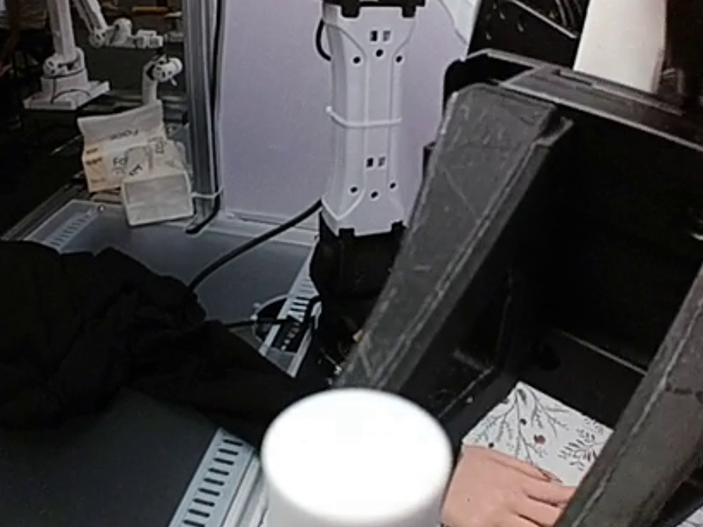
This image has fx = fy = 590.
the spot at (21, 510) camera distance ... 400 mm
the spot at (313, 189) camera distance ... 787 mm
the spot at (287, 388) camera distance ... 482 mm
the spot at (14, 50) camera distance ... 2828 mm
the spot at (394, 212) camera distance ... 493 mm
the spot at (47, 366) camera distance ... 466 mm
